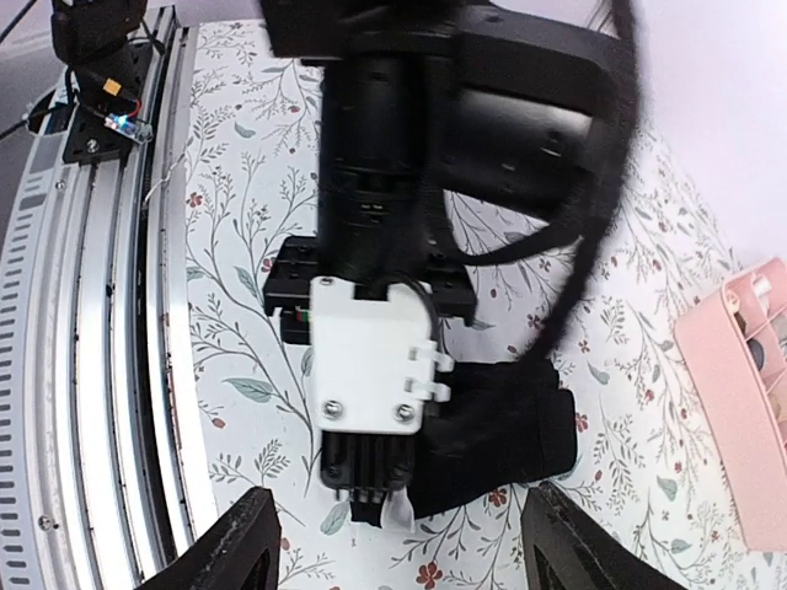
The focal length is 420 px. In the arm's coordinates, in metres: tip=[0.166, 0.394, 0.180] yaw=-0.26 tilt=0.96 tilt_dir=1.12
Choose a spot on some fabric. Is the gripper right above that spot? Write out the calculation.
Fabric: pixel (646, 478)
Spot straight below the gripper: (363, 503)
Offset right in the image ≈ 0.266 m
Offset up in the image ≈ -0.005 m (as if seen from straight overhead; perspective puts the point's pixel above the landing spot)
Image right, in the arm's axes = (cos(yaw), sin(yaw)) = (cos(-0.26), sin(-0.26)) = (0.966, -0.257)
Image up, in the arm's axes = (-sin(yaw), cos(yaw)) = (0.257, 0.966)
Move = offset right * image right + offset up * image up = 0.266 * (0.966, -0.257) + (-0.005) * (0.257, 0.966) = (0.256, -0.073) m
Target = tip + move = (0.166, 0.394) + (0.256, -0.073) = (0.422, 0.321) m
Length of the move = sqrt(0.256^2 + (-0.073)^2) = 0.266 m
Lined up (within 0.02 m)? 0.266 >= 0.02, so no
